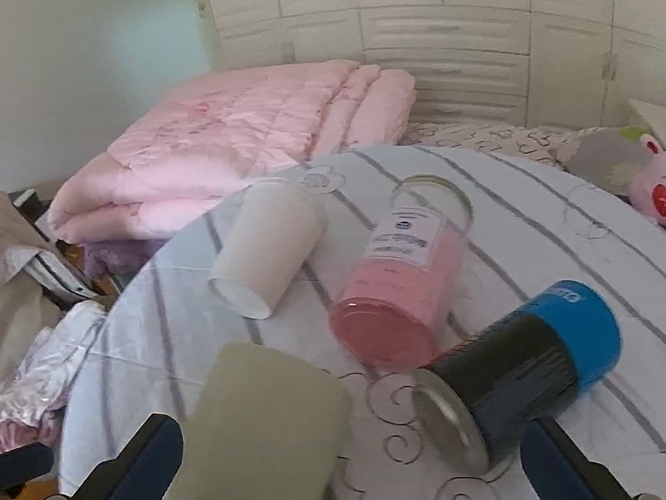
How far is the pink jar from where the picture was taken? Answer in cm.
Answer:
21.3 centimeters
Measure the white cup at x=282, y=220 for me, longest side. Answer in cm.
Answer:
10.2 centimeters
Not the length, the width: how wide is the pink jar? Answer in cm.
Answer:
5.8 centimeters
